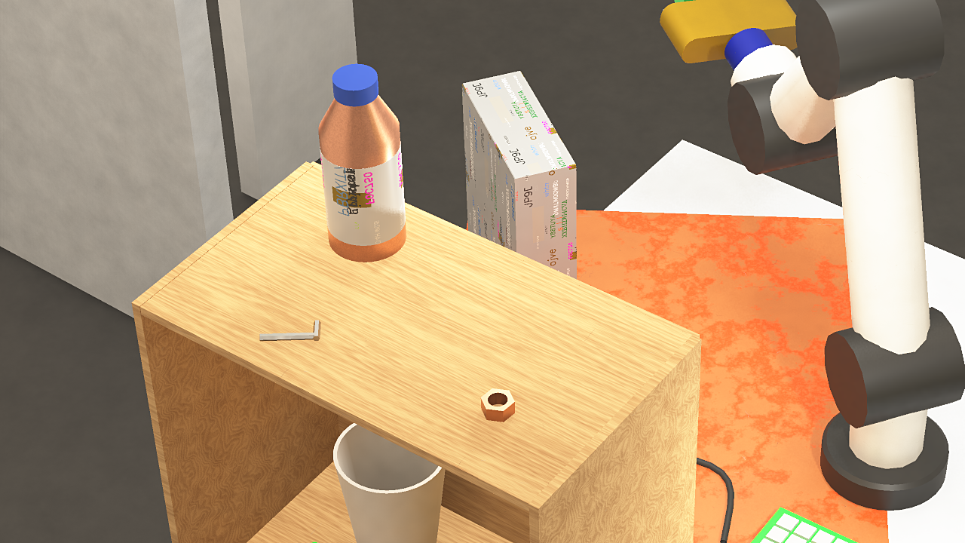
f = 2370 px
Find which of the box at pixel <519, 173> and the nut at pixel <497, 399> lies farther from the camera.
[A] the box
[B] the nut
A
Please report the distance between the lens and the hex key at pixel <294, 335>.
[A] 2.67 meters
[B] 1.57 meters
B
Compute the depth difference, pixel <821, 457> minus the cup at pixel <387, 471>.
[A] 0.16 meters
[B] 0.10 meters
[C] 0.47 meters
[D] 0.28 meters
C
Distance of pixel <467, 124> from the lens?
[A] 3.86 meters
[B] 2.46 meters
B
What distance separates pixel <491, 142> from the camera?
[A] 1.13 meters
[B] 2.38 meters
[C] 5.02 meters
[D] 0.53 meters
B
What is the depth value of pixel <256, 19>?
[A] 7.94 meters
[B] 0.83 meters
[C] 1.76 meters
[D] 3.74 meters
D
